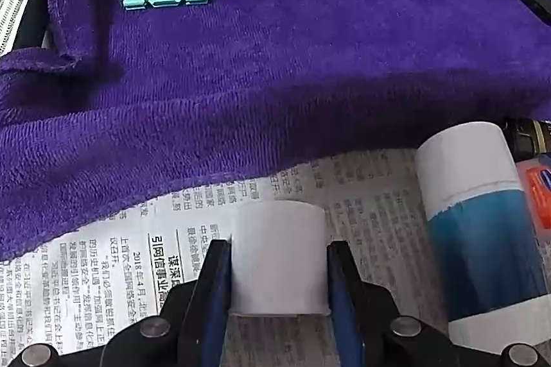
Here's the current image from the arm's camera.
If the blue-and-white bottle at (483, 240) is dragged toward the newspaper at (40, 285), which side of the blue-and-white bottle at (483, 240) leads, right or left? left
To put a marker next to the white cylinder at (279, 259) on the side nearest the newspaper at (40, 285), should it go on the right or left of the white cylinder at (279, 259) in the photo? left
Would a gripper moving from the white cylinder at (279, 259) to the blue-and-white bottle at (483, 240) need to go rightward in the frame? yes
